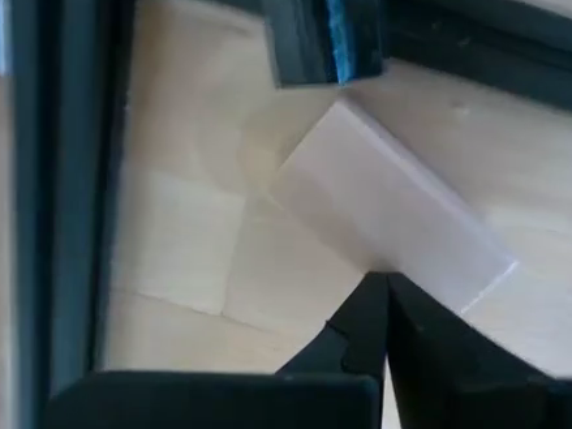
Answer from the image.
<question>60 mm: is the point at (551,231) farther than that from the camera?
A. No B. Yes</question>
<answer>B</answer>
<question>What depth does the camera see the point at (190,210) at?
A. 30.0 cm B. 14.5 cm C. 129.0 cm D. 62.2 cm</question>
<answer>B</answer>
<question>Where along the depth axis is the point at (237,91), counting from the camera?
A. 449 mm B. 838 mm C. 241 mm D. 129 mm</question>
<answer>D</answer>
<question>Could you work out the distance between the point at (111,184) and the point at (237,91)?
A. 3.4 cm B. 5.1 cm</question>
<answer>B</answer>
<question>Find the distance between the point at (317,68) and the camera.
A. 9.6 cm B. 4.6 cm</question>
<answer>A</answer>
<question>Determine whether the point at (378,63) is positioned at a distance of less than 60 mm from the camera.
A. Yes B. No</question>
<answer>B</answer>
